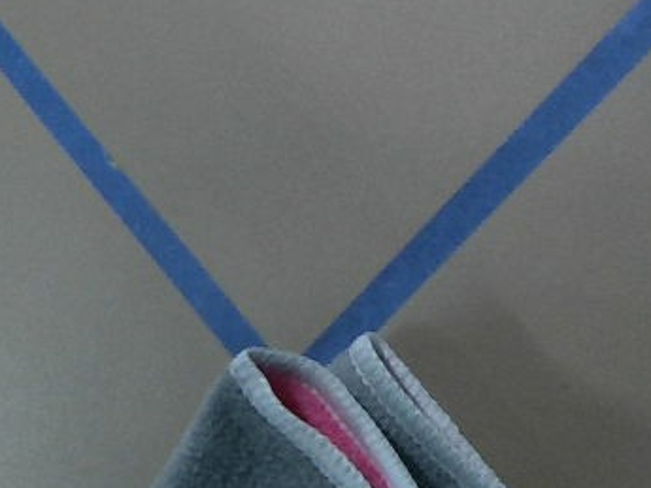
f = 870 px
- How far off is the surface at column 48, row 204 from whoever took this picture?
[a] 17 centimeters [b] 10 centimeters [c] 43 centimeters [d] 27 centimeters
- d
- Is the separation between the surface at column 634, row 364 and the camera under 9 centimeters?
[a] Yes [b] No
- b
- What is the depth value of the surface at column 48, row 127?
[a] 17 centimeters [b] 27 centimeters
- b
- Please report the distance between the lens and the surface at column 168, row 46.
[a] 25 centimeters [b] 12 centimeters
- a
